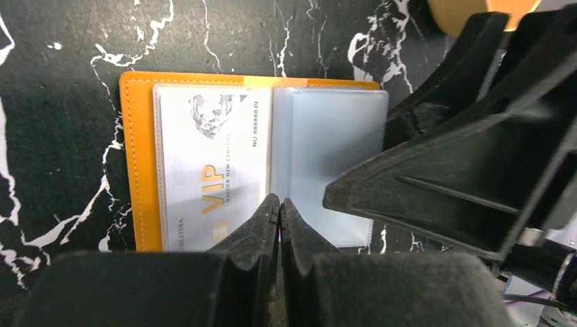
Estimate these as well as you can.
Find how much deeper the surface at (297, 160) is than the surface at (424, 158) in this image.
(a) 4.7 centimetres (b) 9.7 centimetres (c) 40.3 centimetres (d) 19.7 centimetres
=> (a) 4.7 centimetres
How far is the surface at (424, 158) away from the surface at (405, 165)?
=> 0.8 centimetres.
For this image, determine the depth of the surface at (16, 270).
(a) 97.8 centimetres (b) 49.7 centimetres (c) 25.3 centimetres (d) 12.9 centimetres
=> (d) 12.9 centimetres
